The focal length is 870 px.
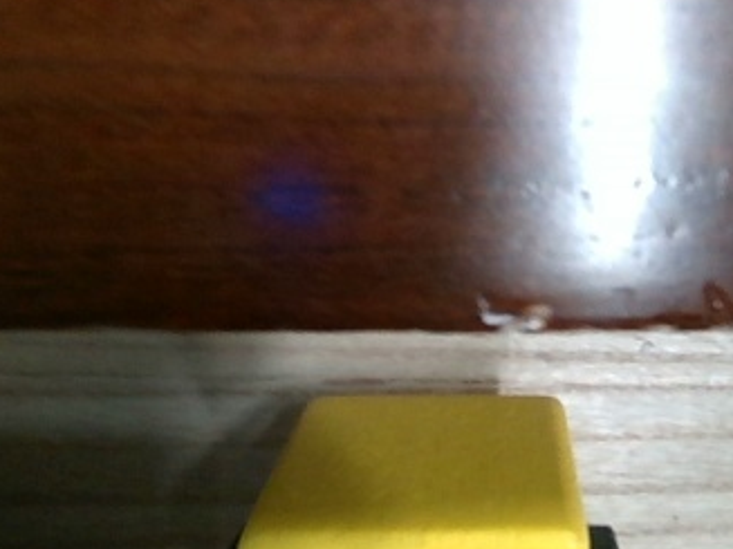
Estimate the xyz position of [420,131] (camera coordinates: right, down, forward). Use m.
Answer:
(0.006, -0.015, 0.093)

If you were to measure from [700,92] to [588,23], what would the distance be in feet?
0.049

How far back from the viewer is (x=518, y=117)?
3.64 inches

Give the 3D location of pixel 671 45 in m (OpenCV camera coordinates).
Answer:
(0.033, -0.025, 0.091)

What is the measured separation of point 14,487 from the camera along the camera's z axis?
0.192 metres

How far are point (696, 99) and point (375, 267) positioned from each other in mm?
40

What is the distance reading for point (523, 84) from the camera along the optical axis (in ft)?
0.302

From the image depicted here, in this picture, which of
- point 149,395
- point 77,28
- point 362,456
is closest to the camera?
point 77,28

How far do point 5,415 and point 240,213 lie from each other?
0.118 m

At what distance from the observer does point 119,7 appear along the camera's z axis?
9.0 cm

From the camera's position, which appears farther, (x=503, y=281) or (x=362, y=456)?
(x=362, y=456)

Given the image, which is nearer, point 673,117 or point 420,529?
point 673,117

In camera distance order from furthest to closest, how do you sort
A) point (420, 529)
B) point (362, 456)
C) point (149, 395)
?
1. point (149, 395)
2. point (362, 456)
3. point (420, 529)

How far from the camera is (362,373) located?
18.9 cm

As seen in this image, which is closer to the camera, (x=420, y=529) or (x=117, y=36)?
(x=117, y=36)

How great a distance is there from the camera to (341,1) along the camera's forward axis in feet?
0.296

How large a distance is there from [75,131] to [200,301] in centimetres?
2.1

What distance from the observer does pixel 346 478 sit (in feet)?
0.460

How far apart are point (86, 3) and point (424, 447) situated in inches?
3.51

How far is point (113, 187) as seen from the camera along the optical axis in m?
0.093

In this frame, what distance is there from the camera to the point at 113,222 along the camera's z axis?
0.094 metres

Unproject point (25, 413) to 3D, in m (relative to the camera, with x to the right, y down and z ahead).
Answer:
(-0.069, 0.028, 0.189)

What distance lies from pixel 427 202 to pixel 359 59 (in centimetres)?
1.7
